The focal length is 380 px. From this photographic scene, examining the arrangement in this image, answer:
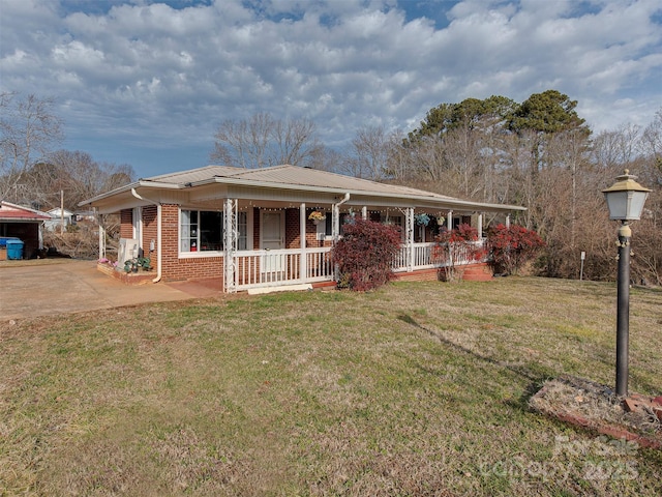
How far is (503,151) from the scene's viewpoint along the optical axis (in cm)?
2577

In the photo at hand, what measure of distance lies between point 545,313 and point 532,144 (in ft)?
69.4

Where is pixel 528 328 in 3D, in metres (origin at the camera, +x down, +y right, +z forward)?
(1.28, 3.14, 6.01)

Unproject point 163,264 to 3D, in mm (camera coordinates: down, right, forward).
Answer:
(427, -4451, 10031)

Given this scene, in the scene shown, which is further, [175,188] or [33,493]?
[175,188]

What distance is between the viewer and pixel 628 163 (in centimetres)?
2052

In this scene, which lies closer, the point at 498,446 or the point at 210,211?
the point at 498,446

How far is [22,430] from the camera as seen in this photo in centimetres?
289

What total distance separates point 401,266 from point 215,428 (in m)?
9.21

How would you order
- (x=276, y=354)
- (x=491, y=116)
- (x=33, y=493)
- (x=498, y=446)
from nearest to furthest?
(x=33, y=493), (x=498, y=446), (x=276, y=354), (x=491, y=116)

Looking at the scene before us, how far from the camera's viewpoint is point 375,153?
3197 centimetres

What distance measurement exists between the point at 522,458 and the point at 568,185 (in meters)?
19.1

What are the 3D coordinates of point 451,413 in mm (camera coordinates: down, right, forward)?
(1402, 1024, 3199)

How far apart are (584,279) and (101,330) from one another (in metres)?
15.8

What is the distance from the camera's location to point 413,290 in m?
9.73

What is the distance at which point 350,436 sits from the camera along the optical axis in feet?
9.41

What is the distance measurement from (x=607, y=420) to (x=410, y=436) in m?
1.58

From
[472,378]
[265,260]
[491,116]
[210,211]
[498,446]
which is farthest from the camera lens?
[491,116]

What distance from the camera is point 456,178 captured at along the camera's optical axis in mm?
26516

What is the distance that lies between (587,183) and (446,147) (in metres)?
10.7

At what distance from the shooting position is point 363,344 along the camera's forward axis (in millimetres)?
5078

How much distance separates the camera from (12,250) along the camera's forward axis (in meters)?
17.8

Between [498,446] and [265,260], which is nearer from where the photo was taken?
[498,446]
